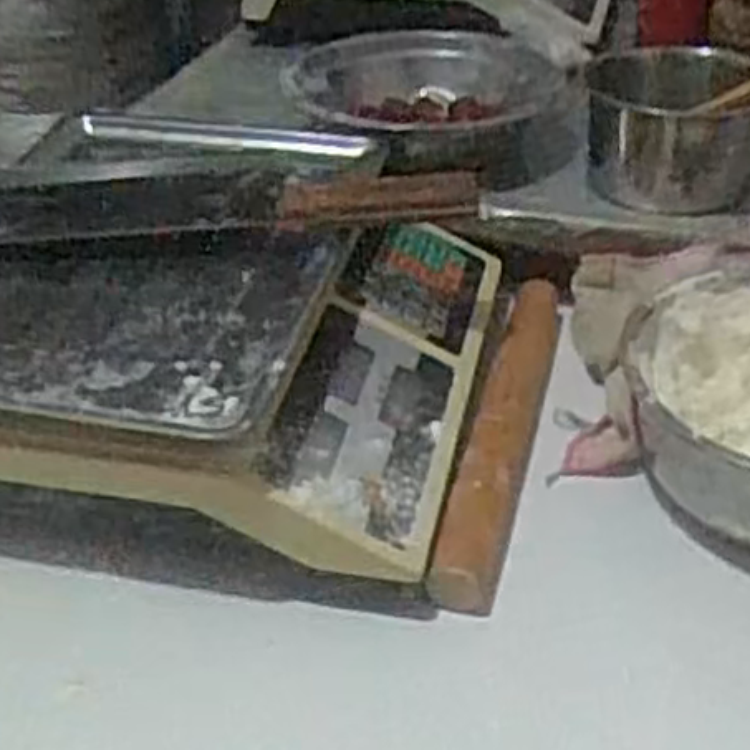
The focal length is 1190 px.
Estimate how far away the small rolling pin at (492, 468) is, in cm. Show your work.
Edges: (537, 279), (453, 613)
Actual size ~ 20.7 cm
Apparent size = sqrt((537 - 453)**2 + (613 - 279)**2) = 344 px
Distance from the camera = focal length * actual size / apparent size = 1190 * 20.7 / 344 = 71.6 cm
